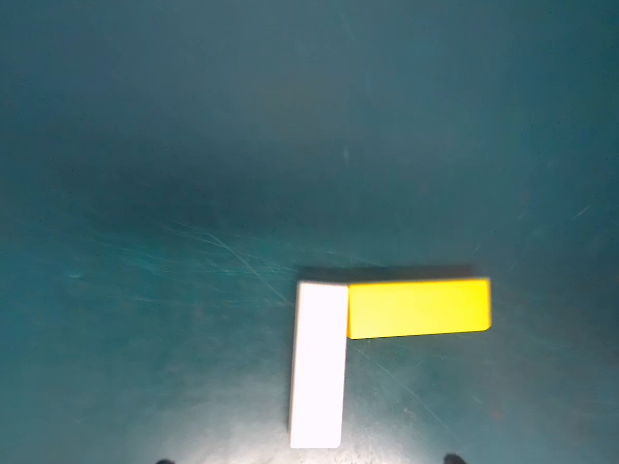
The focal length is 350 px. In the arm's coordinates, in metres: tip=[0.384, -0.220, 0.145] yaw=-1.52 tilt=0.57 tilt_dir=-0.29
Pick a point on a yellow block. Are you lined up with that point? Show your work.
Yellow block: pixel (426, 307)
Going straight down, the gripper lands at: (268, 352)
Gap right in the picture ~ 0.092 m
Gap up in the picture ~ 0.024 m
Picture right, in the arm's axes = (cos(yaw), sin(yaw)) = (cos(-1.52), sin(-1.52)) = (0.051, -0.999)
Picture up, in the arm's axes = (-sin(yaw), cos(yaw)) = (0.999, 0.051)
Move = gap right * picture right + gap up * picture up = 0.092 * (0.051, -0.999) + 0.024 * (0.999, 0.051) = (0.029, -0.091) m
New position = tip + move = (0.384, -0.220) + (0.029, -0.091) = (0.413, -0.311) m
Distance to move = sqrt(0.029**2 + (-0.091)**2) = 0.096 m
Lined up (within 0.02 m)? 0.096 >= 0.02, so no
